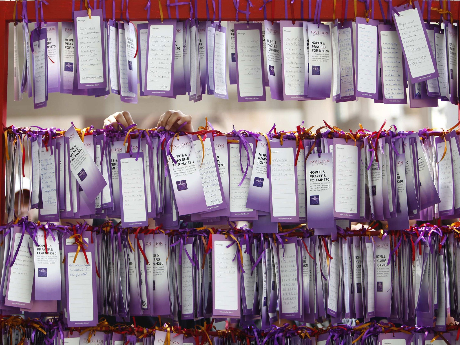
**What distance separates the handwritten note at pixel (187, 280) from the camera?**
Around 1.43 m.

